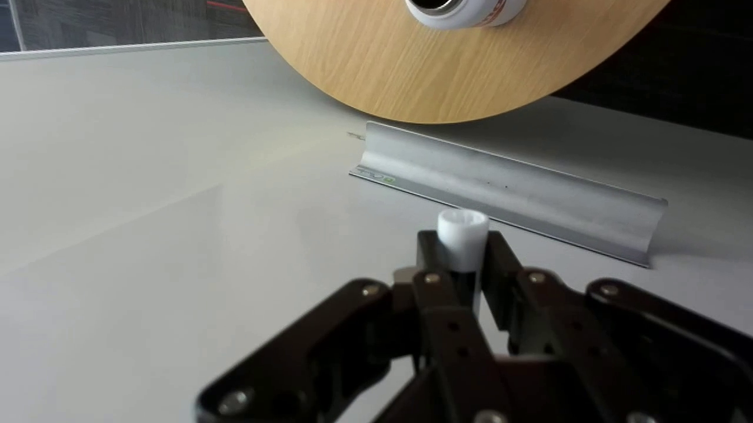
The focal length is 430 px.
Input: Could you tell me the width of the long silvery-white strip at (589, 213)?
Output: It's about 6.3 centimetres across.
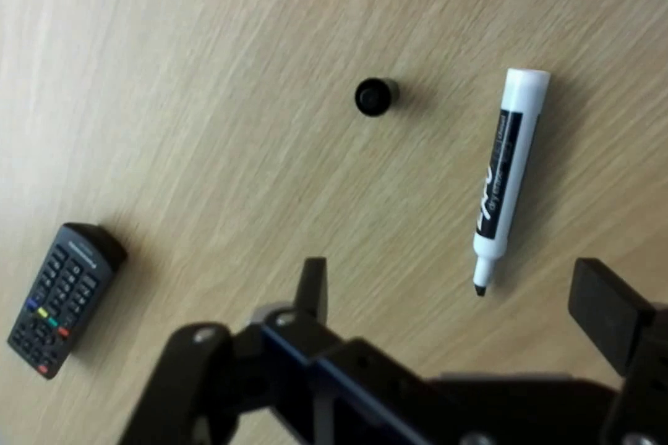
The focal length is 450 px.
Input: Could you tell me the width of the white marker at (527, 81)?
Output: It's about 1.5 centimetres across.
